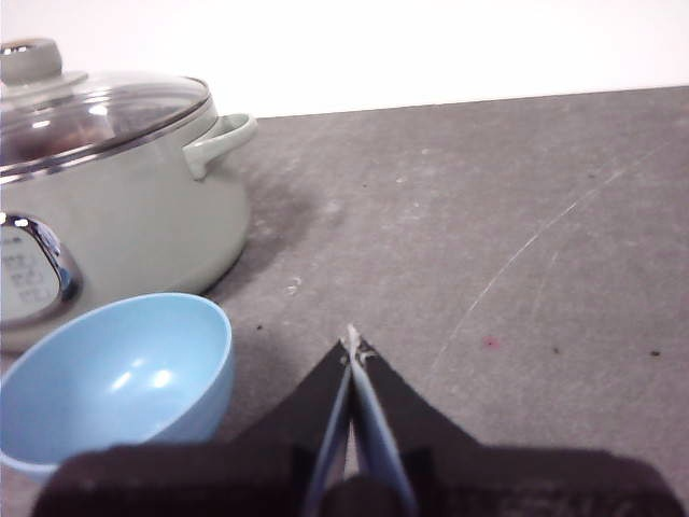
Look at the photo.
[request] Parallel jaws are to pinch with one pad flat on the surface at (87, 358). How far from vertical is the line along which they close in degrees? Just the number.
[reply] 64
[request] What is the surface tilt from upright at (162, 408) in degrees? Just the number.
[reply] 83
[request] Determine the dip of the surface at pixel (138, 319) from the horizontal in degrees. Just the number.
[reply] 68
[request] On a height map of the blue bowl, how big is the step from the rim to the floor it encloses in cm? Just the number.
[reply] 4.7
